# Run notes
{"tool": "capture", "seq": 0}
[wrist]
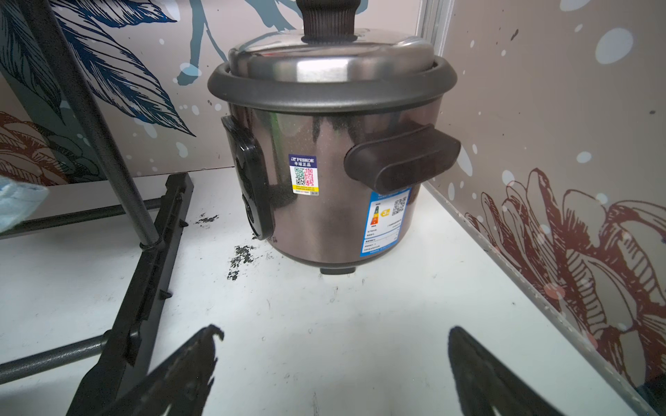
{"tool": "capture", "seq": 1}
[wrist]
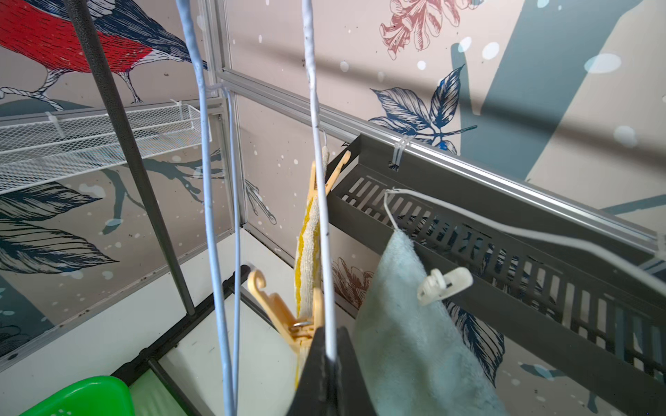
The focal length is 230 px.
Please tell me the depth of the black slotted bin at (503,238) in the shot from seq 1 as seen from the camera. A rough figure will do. approx. 30 cm
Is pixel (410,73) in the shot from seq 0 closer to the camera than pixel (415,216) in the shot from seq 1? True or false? true
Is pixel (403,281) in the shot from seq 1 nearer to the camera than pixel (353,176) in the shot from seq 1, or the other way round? pixel (403,281) in the shot from seq 1
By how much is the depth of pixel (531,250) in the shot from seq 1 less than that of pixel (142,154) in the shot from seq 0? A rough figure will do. 14 cm
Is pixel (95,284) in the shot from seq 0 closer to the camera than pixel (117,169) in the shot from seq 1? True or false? true
